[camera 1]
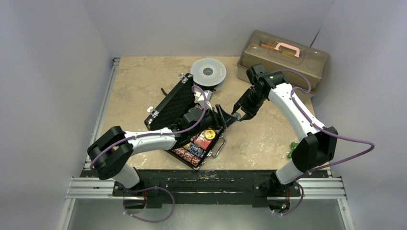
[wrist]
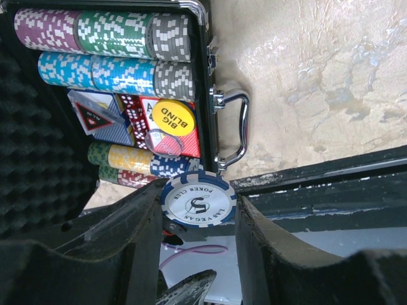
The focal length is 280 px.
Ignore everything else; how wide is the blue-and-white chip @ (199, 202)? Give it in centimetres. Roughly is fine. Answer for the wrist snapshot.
4cm

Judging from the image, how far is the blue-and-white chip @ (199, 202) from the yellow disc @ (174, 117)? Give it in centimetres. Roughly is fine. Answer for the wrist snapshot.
18cm

